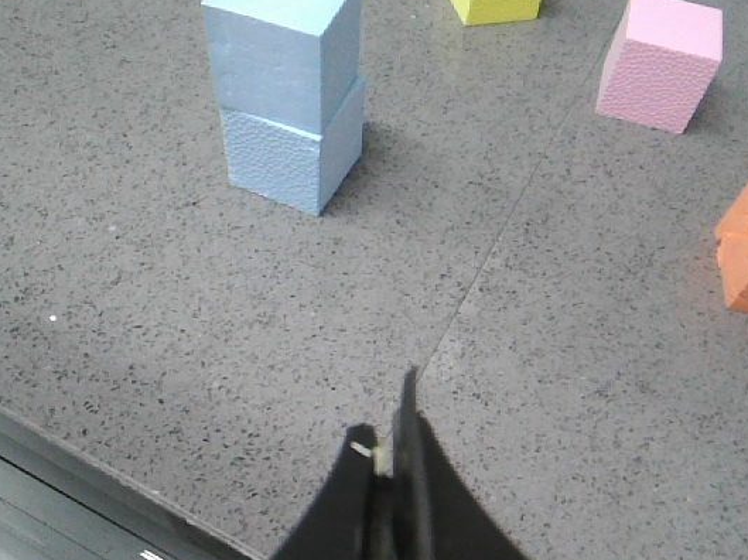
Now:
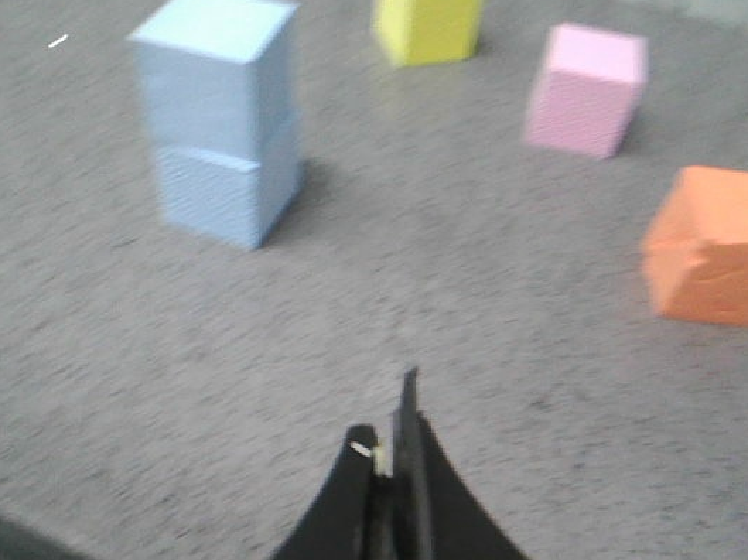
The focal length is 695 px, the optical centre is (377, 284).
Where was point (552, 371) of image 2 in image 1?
[614, 358]
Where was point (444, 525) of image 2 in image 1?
on the gripper
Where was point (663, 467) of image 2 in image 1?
[723, 463]
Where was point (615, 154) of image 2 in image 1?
[688, 131]
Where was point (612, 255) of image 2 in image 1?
[681, 239]
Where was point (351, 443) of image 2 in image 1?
on the gripper
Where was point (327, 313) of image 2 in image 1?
[390, 286]
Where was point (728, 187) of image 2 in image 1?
out of view
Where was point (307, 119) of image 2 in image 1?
[372, 79]
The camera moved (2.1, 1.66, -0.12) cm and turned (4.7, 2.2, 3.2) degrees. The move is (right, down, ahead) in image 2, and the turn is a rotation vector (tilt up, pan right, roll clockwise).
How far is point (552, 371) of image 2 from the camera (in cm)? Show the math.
In image 1: (614, 358)
Lens distortion: small
With the camera's turn undone = (614, 358) rotated by (-4.7, -2.2, -3.2) degrees = (592, 402)
Shift in x = 592 - 552 = 40 px
Pixels from centre = 592 - 377 = 215 px
Depth = (focal length × move right - pixels from centre × move ahead) / shift = (695 × 2.1 - 215 × (-0.12)) / 40 = (1459.5 - (-25.8)) / 40 = 1485.3 / 40 = 37.1 cm
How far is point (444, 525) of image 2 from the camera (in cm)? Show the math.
In image 1: it moves with the camera, so can't triangulate
Estimated depth ≈ 8.2 cm
